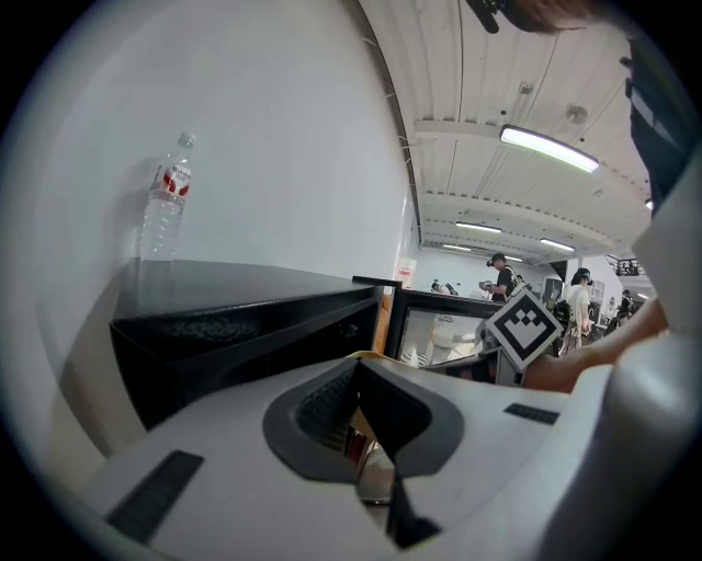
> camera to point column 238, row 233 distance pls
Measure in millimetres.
approximately 366 millimetres
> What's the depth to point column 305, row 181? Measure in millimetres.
approximately 543 millimetres
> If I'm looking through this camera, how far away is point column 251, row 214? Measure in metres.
approximately 0.388 metres
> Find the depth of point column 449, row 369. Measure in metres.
approximately 0.176 metres
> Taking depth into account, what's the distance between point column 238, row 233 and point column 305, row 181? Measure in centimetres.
approximately 32.3 centimetres
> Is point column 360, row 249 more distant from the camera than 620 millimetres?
yes
